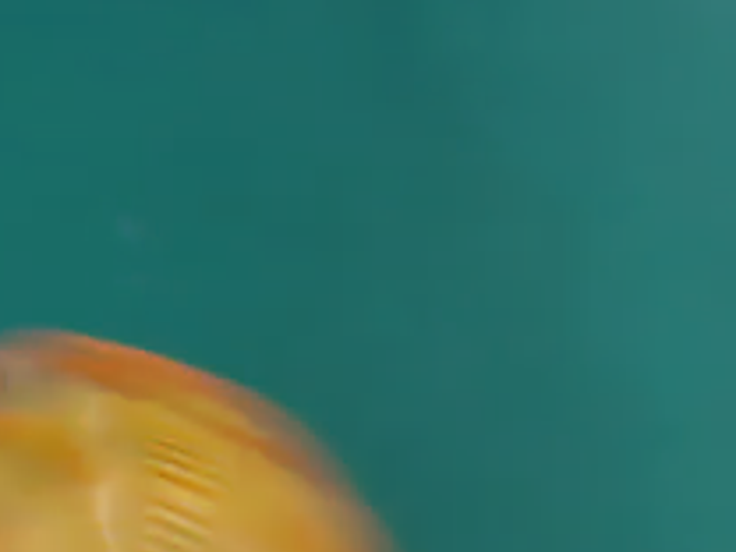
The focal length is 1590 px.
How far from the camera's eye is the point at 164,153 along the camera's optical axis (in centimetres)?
56.6

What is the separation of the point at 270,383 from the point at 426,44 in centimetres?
16.1

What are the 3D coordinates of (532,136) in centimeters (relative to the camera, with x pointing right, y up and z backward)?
(6.4, 5.5, -63.8)

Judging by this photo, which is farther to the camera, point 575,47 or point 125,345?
point 575,47

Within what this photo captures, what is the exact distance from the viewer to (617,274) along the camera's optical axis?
0.631 metres

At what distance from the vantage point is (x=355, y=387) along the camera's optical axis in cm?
56.4

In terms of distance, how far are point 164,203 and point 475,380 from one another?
13.1cm

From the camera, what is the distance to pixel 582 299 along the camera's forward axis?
61.9 centimetres

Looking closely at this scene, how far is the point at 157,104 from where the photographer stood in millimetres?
572

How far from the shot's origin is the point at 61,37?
56.6 cm

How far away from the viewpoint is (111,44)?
0.573 meters

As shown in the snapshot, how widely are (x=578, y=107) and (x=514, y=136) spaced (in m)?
0.035

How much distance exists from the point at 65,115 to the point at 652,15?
0.265 metres

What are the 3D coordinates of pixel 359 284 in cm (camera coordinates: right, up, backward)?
(-0.3, -0.3, -58.0)

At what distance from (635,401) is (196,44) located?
213 mm

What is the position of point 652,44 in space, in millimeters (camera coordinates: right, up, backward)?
(118, 96, -682)

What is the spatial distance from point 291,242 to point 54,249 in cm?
8.8

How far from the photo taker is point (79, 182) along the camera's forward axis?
54.8 cm

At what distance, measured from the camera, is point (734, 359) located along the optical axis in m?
0.639
